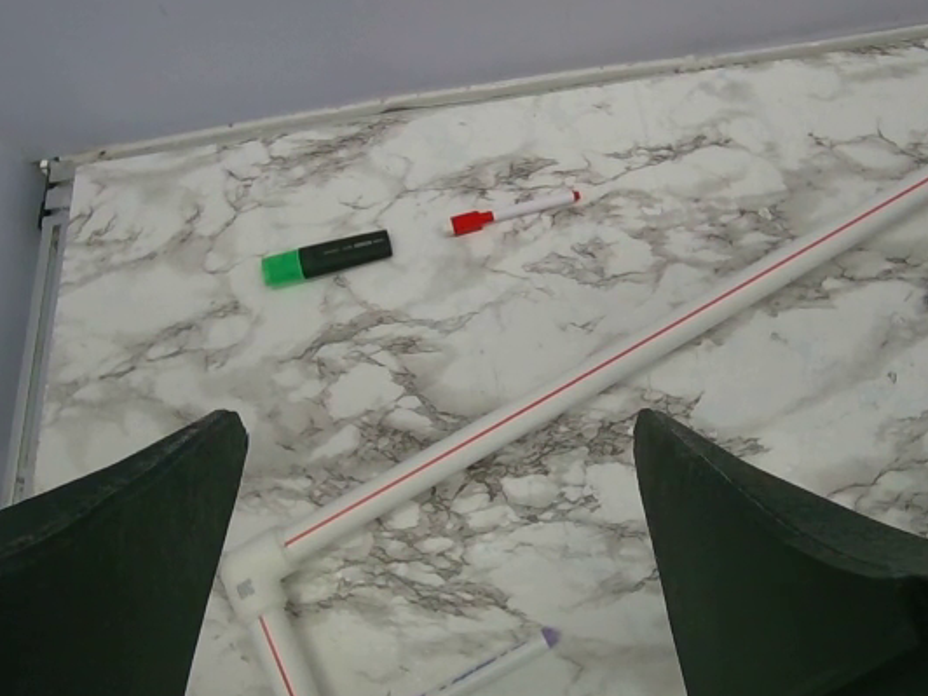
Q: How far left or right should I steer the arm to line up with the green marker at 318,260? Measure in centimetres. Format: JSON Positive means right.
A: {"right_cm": -11.4}
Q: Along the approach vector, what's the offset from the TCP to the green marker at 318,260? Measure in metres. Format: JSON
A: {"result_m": 0.318}
